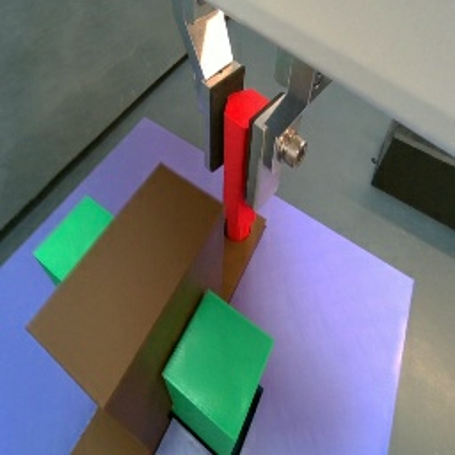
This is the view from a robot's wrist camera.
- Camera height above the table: 0.156 m
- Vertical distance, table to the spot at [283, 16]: 0.126 m
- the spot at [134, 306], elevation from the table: 0.078 m
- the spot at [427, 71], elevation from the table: 0.128 m
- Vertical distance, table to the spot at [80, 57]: 0.000 m
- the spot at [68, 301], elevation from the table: 0.079 m
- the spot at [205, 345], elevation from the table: 0.054 m
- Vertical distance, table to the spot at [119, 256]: 0.079 m
